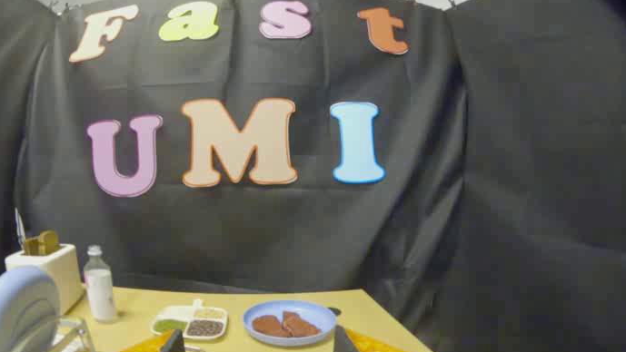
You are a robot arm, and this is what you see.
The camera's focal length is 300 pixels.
At what distance from the camera does the point at 396,92 appear (cm)? A rough figure will do. Leave out the unit.

97

Measure how far the point at 396,92 and the point at 442,249 are from each other. Answer in cm. A rough figure will do. Leave out the unit.

62

how far apart the point at 275,240 and the point at 103,23
Answer in cm. A rough figure will do. Leave out the unit.

124

